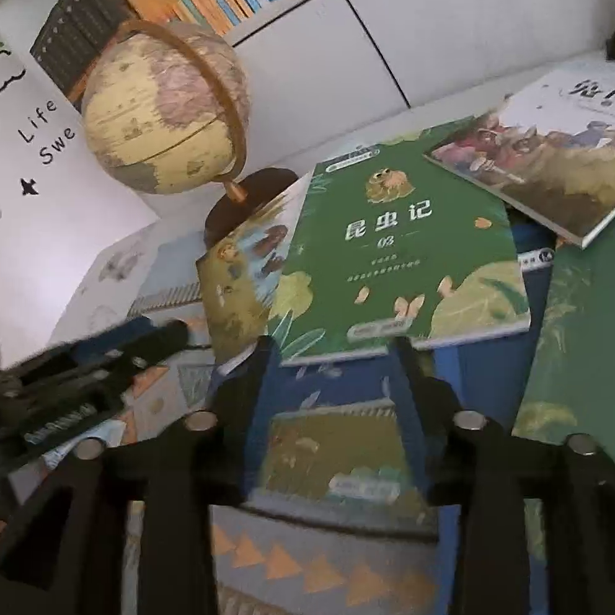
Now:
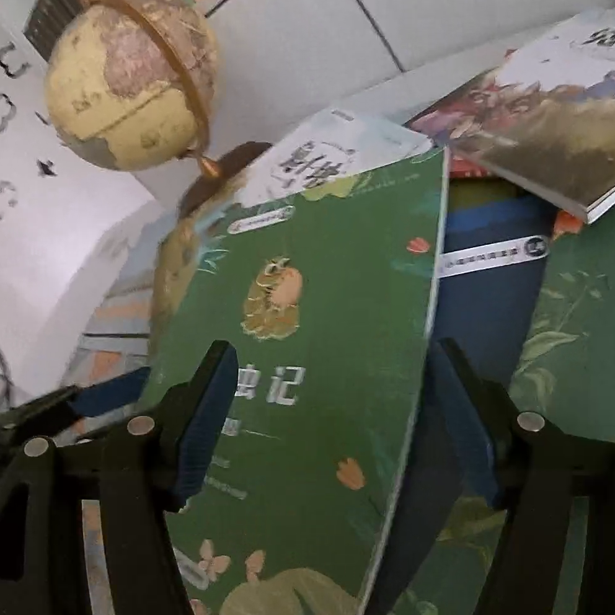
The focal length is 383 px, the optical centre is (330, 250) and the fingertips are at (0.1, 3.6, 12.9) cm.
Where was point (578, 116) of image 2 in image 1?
[568, 161]
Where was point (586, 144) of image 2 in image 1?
[576, 186]
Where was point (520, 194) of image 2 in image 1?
[530, 221]
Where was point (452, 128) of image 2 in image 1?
[470, 161]
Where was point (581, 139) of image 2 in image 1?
[572, 182]
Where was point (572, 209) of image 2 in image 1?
[571, 239]
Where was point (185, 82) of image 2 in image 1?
[230, 114]
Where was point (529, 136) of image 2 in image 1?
[533, 176]
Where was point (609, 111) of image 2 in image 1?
[592, 158]
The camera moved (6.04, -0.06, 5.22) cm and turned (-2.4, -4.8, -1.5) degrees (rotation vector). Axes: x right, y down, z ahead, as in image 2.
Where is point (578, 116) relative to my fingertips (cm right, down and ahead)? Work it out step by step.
Match in image 1: (568, 161)
Lens distortion: too large to triangulate
Estimated depth ~ 14.6 cm
Right of the camera ~ 11.8 cm
Down from the camera ~ -6.4 cm
Offset = (right, down, depth) - fingertips = (11.8, -6.4, 14.6) - (0.1, 3.6, 12.9) = (11.7, -10.0, 1.7) cm
If I closed now, would that point be between the fingertips? no
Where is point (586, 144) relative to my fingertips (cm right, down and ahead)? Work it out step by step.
Match in image 1: (576, 186)
Lens distortion: too large to triangulate
Estimated depth ~ 13.1 cm
Right of the camera ~ 10.8 cm
Down from the camera ~ -4.5 cm
Offset = (right, down, depth) - fingertips = (10.8, -4.5, 13.1) - (0.1, 3.6, 12.9) = (10.7, -8.1, 0.2) cm
If I closed now, would that point be between the fingertips? no
